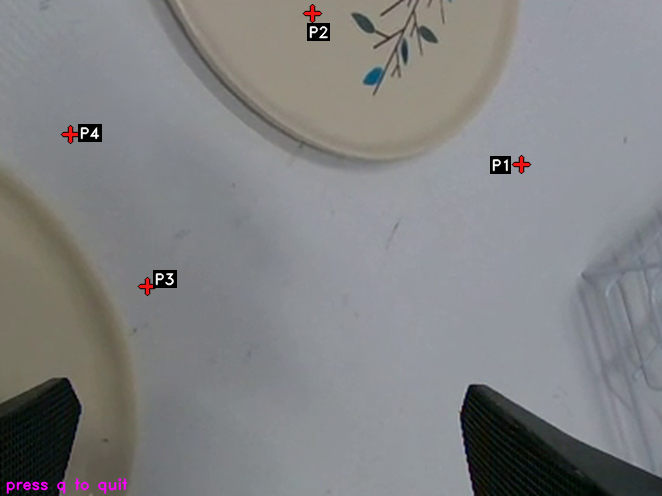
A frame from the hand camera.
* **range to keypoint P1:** 0.379m
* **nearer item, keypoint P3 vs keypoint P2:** keypoint P3
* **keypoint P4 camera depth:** 0.231m
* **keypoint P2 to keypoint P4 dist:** 0.114m
